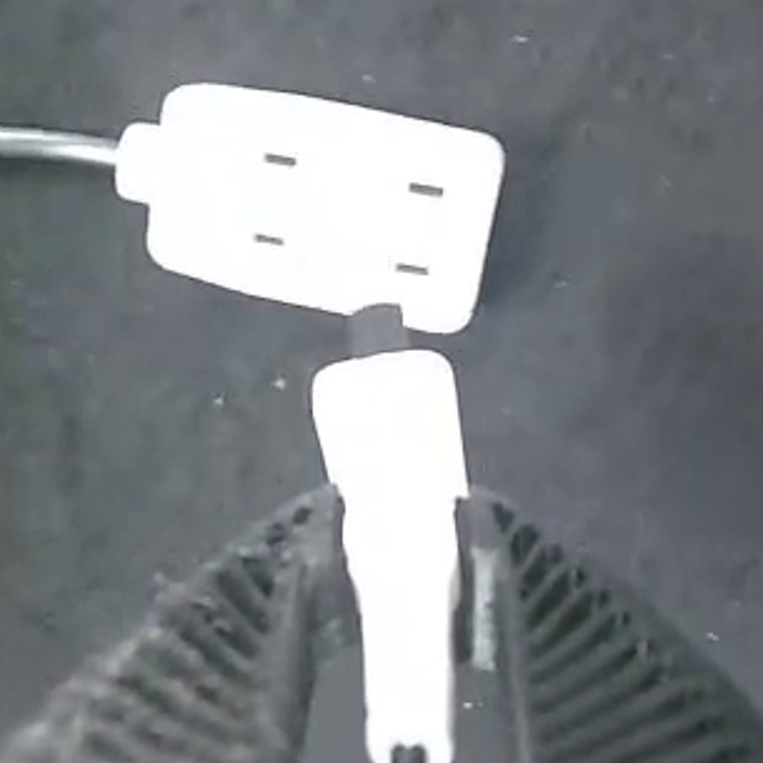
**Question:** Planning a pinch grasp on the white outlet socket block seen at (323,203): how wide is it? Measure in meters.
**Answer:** approx. 0.031 m

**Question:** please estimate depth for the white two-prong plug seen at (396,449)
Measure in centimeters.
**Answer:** approx. 12.8 cm

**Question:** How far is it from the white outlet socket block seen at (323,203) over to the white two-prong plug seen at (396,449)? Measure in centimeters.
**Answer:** approx. 5.4 cm

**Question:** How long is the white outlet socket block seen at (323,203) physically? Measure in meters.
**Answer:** approx. 0.058 m

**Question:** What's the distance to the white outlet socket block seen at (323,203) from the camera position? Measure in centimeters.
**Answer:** approx. 16.9 cm

